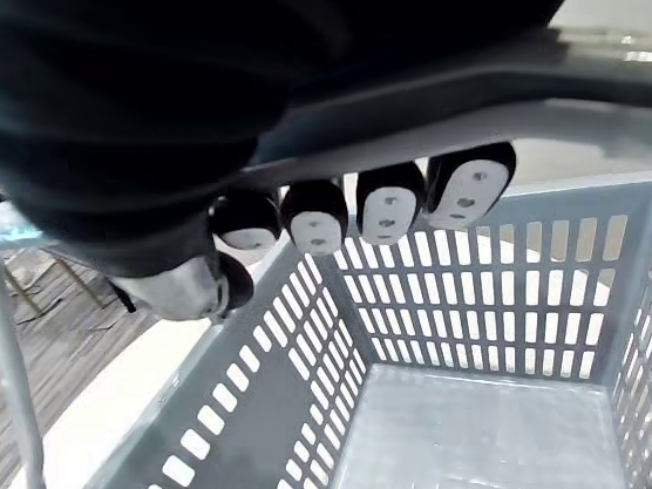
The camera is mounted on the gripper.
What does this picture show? A black robotic hand with pale fingertips is held over an empty grey plastic basket with slotted sides.
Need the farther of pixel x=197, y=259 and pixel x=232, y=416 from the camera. Pixel x=232, y=416
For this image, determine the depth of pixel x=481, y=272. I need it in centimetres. 26.2 centimeters
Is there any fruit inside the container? No, it's empty.
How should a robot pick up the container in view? Grip it firmly by its rim and keep it level while lifting.
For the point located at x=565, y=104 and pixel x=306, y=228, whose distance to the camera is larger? Pixel x=306, y=228
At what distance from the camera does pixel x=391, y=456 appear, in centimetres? 31.6 centimeters
